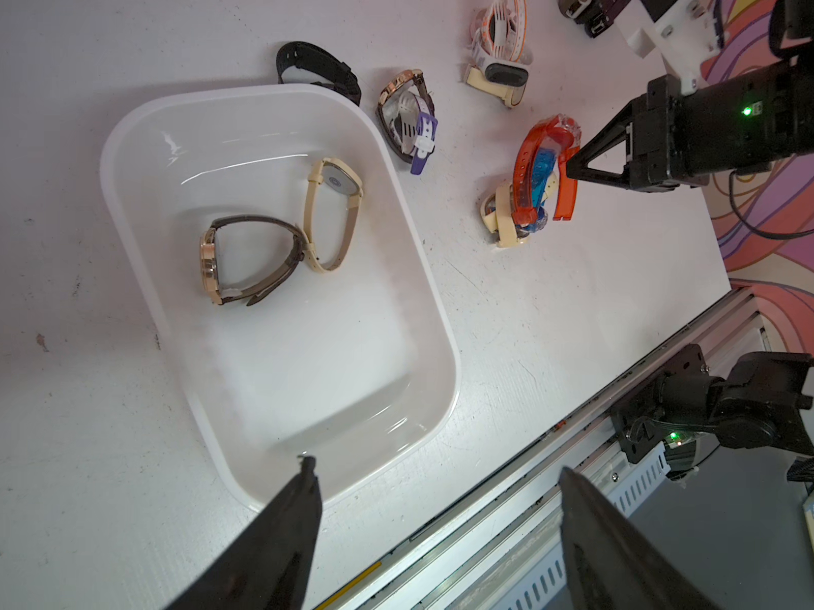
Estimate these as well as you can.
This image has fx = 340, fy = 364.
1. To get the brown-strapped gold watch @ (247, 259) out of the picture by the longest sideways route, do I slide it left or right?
right
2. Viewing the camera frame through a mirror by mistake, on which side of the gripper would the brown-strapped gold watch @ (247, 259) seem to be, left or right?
right
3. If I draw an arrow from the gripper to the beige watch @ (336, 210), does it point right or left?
left
